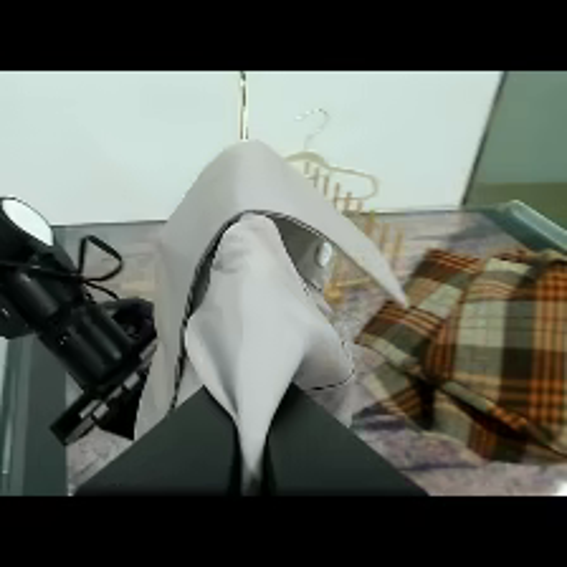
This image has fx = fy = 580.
What's the camera's distance to the surface at 368,191?
a: 726.6 centimetres b: 113.8 centimetres c: 211.1 centimetres d: 391.7 centimetres
Answer: b
From this vantage point, how far off is the surface at 489,325?
a: 402.0 centimetres b: 123.9 centimetres c: 223.2 centimetres d: 68.8 centimetres
Answer: d
From the camera's point of view, is the surface at 429,378 or the surface at 122,393 farther away?
a: the surface at 122,393 b: the surface at 429,378
Answer: b
